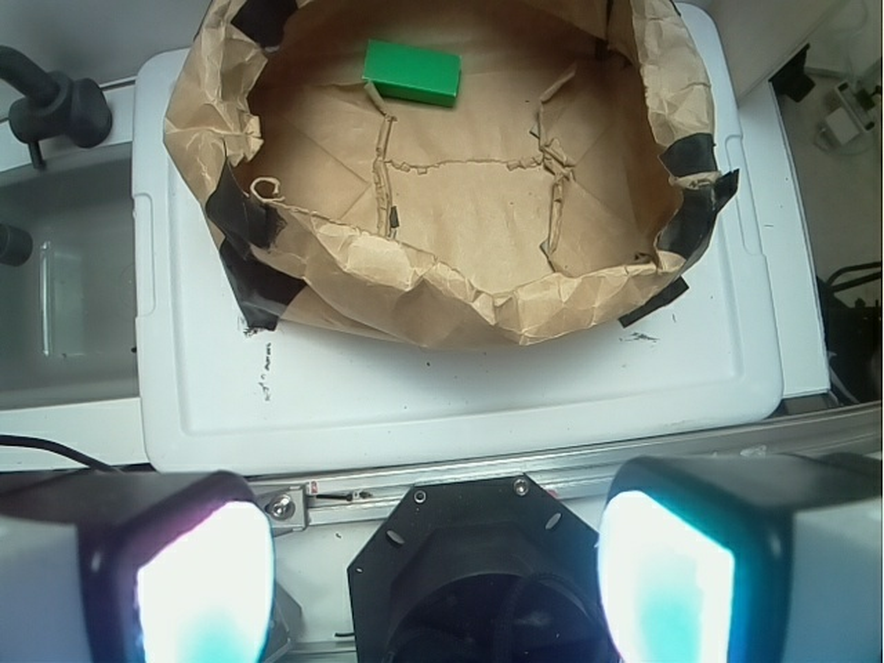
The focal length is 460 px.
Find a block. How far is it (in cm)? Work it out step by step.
Location: (413, 69)
Opposite edges: (363, 65), (458, 82)
Span in the image = sqrt((458 - 363)**2 + (82 - 65)**2) = 97 px
True span ~ 6.2 cm
Depth = focal length * true span / span in the image = 460 * 6.2 / 97 = 29.4 cm
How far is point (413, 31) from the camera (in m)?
0.301
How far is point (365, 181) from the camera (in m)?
0.295
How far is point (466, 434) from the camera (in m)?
0.282
